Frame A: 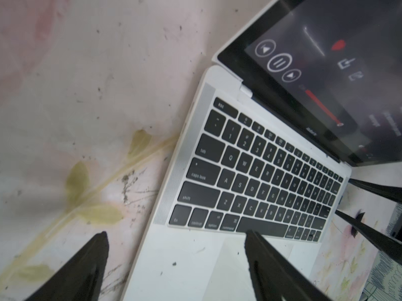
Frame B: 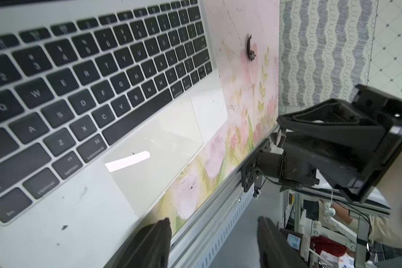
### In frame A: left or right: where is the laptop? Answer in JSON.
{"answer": "right"}

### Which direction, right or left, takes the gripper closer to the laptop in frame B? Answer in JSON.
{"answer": "left"}

